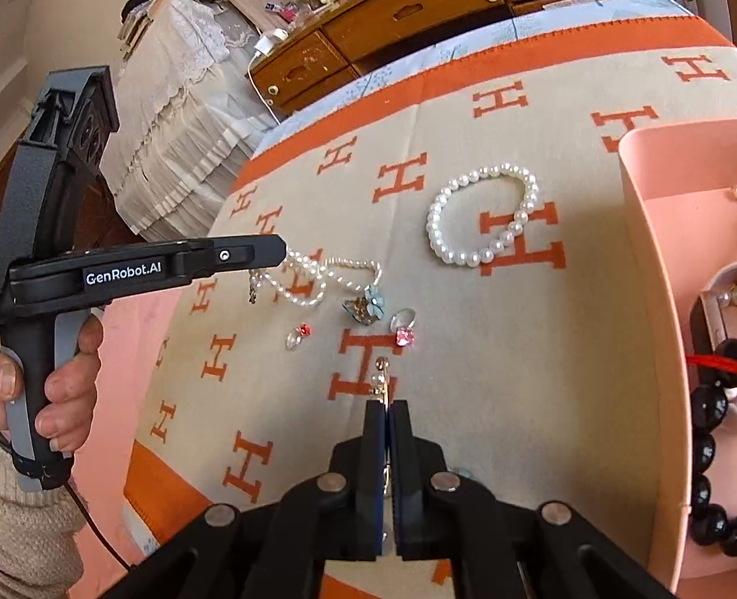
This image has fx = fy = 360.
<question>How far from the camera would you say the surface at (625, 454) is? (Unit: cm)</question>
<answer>10.1 cm</answer>
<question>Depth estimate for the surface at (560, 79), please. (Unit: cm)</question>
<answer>21.6 cm</answer>
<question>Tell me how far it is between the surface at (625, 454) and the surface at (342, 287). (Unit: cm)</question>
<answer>19.4 cm</answer>
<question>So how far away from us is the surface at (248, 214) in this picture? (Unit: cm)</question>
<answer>42.2 cm</answer>
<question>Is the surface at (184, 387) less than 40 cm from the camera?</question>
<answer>Yep</answer>
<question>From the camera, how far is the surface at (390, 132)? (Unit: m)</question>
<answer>0.312 m</answer>
